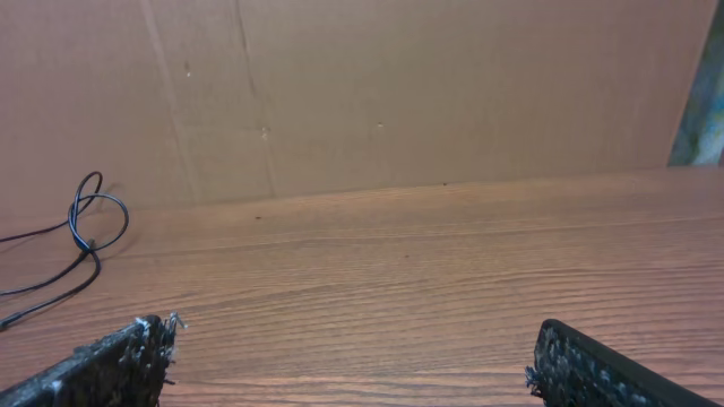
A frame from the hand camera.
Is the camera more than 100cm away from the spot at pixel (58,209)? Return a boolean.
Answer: false
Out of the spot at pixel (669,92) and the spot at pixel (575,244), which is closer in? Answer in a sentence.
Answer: In this photo, of the spot at pixel (669,92) and the spot at pixel (575,244), the one closer to the camera is the spot at pixel (575,244).
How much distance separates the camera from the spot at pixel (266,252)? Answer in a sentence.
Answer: As far as I can tell, the spot at pixel (266,252) is 48.7cm from the camera.
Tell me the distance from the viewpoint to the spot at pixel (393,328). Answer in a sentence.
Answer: The spot at pixel (393,328) appears at a camera distance of 34.4cm.
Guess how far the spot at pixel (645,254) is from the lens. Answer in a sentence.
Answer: The camera is separated from the spot at pixel (645,254) by 40.2cm.
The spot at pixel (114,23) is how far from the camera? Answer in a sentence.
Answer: As far as I can tell, the spot at pixel (114,23) is 54.4cm from the camera.
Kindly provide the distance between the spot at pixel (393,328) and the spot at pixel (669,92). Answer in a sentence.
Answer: The direct distance between the spot at pixel (393,328) and the spot at pixel (669,92) works out to 57.1cm.
